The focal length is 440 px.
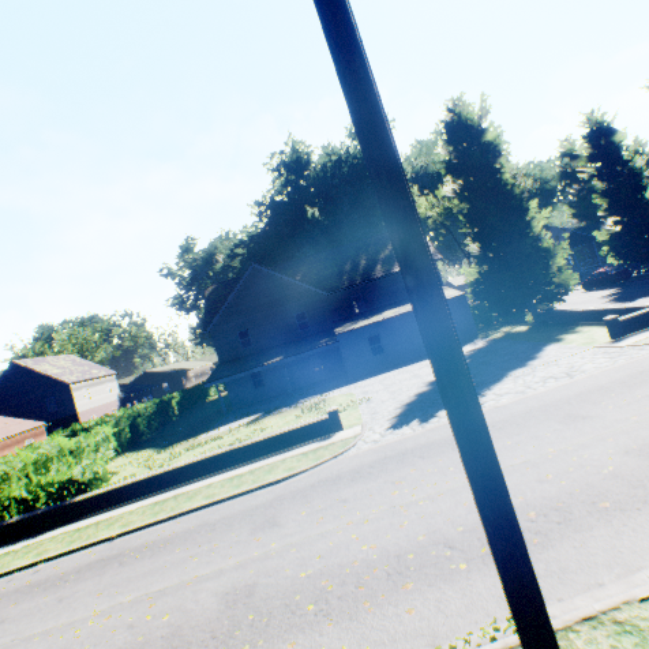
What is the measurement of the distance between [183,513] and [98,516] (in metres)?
4.97

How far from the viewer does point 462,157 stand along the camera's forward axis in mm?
27530

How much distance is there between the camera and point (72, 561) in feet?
43.8

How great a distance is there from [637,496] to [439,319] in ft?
21.8

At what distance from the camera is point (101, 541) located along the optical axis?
46.3 ft

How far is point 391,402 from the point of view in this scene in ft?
64.6

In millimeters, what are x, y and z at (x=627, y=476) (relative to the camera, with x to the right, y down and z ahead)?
(5324, 2646, 7439)

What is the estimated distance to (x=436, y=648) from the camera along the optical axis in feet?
17.8

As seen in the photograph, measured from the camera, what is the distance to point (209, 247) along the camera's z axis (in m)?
81.1

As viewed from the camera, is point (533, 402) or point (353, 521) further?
point (533, 402)

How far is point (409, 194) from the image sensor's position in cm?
264

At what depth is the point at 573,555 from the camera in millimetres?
6088

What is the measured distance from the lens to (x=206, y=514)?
43.7 feet

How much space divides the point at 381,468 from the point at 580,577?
260 inches

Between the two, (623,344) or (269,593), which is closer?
(269,593)

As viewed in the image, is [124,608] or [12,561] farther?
[12,561]

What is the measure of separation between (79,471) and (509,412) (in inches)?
637

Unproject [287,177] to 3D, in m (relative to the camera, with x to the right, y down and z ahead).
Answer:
(-4.59, -18.61, 54.36)

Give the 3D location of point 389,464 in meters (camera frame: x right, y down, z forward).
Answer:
(1.81, 3.77, 12.08)

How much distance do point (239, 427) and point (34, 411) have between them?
3860 centimetres

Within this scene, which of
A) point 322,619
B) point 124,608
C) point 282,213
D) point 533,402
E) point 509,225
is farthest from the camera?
point 282,213

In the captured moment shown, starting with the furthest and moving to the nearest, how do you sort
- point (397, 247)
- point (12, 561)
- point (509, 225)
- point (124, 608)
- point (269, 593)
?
point (509, 225) > point (12, 561) > point (124, 608) > point (269, 593) > point (397, 247)

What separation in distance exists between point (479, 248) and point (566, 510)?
22.8 meters
